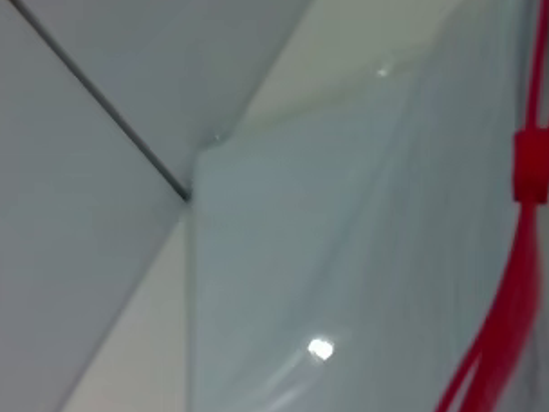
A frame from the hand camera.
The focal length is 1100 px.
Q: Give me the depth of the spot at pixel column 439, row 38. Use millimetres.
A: 424 millimetres
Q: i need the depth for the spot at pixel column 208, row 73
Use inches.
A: 17 inches
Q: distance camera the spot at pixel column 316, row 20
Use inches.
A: 18 inches
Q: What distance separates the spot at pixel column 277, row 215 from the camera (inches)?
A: 16 inches
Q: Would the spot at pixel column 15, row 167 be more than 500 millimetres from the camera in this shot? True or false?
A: false
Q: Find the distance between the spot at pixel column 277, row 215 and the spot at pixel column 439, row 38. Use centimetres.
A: 9 centimetres
